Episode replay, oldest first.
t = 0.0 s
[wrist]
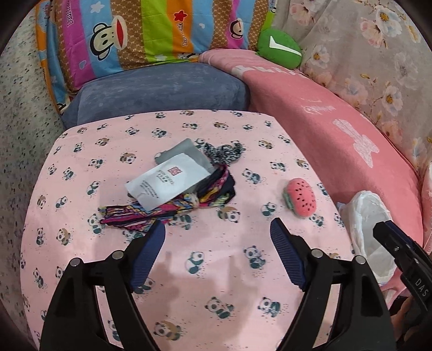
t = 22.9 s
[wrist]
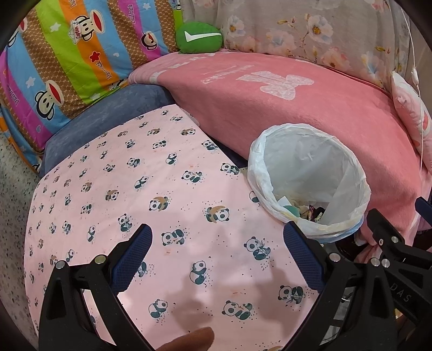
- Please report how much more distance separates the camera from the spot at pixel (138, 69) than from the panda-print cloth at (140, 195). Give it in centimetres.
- About 55.3 cm
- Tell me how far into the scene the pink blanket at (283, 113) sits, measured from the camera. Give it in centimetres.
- About 38.0 cm
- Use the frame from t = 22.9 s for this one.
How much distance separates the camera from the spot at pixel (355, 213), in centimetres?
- About 19.4 cm
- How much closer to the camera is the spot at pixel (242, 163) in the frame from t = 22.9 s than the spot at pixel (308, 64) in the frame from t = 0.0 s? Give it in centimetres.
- 25.3 cm
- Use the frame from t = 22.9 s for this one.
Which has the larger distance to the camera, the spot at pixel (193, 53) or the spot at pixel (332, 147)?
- The spot at pixel (193, 53)
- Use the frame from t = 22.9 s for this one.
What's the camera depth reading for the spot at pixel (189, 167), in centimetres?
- About 31.5 cm
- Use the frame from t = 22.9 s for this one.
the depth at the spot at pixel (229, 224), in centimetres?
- About 23.4 cm
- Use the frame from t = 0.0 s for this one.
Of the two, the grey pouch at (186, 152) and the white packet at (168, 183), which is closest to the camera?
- The white packet
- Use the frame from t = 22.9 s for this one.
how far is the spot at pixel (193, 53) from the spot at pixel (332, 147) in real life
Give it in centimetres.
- About 115.5 cm
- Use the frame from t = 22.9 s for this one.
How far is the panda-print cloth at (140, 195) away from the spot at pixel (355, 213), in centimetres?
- About 37.7 cm
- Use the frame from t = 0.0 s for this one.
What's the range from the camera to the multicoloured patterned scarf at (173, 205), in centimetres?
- About 21.9 cm
